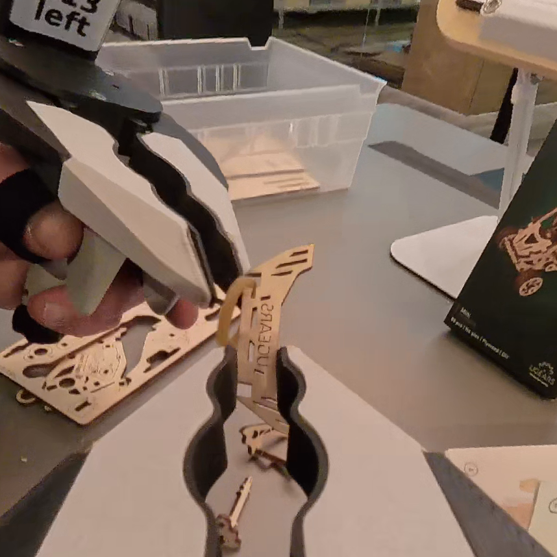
Depth of the point at column 556, row 534 from the viewer? Use metres. Approximately 0.173 metres
So how far away from us is the point at column 145, row 21 in this picture? Use metres. Approximately 0.776 metres
camera to the point at column 139, row 453 longer than camera to the point at column 478, row 345? (Y/N) N
